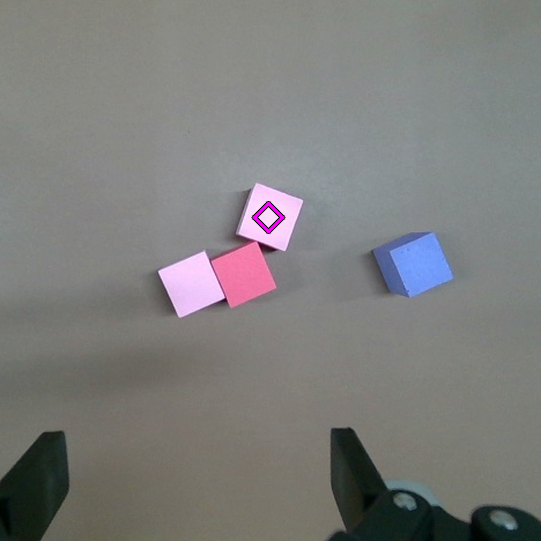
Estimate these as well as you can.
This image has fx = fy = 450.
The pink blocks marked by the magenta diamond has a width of 6 cm.
